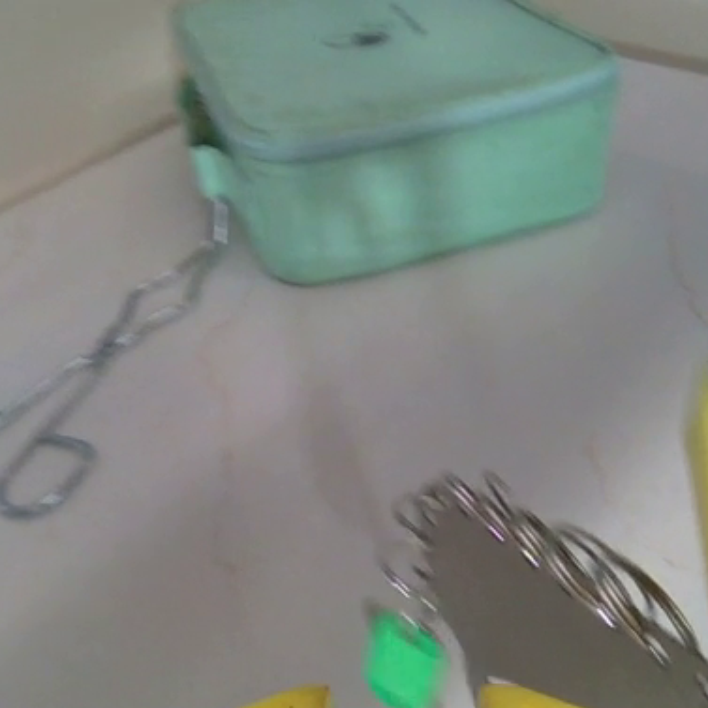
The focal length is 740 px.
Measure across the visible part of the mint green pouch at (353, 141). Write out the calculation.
True size ≈ 24.1 cm
Edges: (192, 141), (607, 141)
Size in the image = 607 − 192 = 415 px
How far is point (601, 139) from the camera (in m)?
0.426
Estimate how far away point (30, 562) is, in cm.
31.0
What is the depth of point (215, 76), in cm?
42.1
